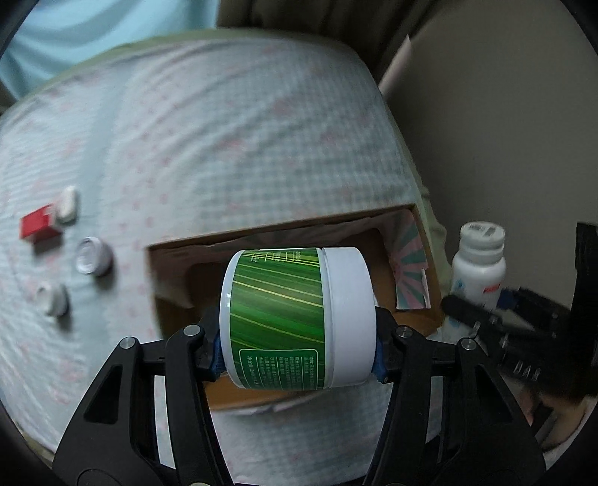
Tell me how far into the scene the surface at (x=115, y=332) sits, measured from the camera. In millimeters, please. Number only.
224
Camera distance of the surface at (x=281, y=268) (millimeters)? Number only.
91
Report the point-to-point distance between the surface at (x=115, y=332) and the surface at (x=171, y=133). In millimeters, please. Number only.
314
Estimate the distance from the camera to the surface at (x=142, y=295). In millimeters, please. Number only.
252
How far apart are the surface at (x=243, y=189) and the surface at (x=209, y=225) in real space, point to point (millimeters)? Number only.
70
